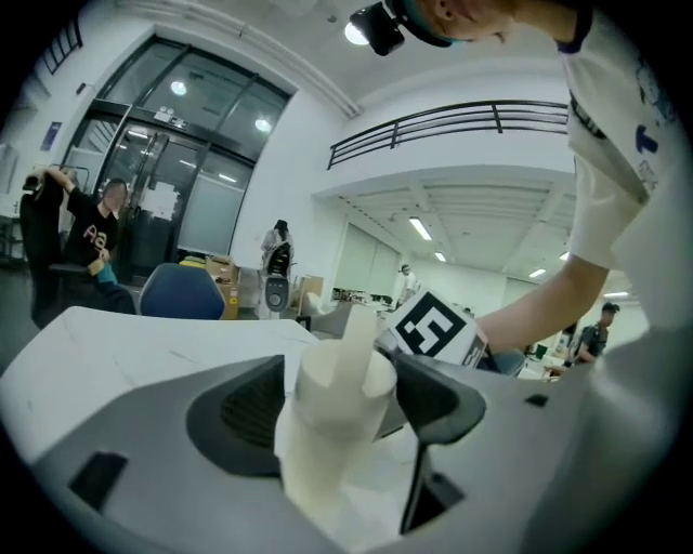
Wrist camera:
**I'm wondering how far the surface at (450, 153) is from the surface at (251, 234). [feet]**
Roughly 9.9 ft

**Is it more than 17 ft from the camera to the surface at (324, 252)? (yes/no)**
No

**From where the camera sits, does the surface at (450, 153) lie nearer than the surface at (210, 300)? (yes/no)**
No

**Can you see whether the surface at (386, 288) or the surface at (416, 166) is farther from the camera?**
The surface at (386, 288)

